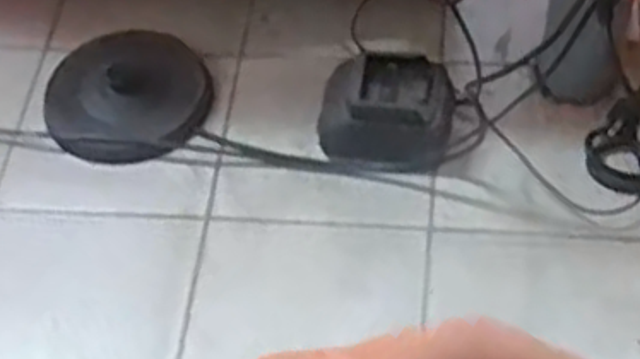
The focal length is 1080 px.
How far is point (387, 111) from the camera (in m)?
0.980
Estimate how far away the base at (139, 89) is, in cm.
105.1
